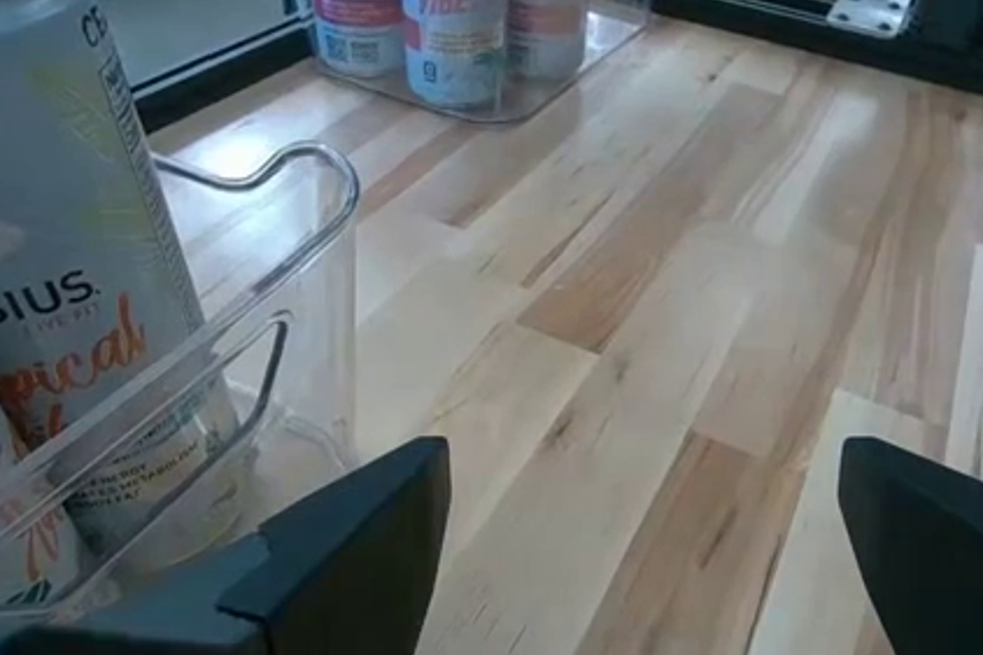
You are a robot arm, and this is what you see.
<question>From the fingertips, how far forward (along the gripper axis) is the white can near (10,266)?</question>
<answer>About 41 millimeters.</answer>
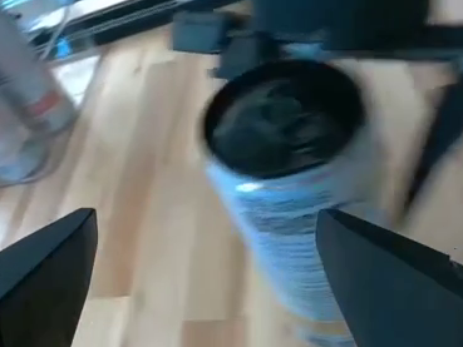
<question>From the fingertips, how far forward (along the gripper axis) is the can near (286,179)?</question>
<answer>About 22 millimeters.</answer>
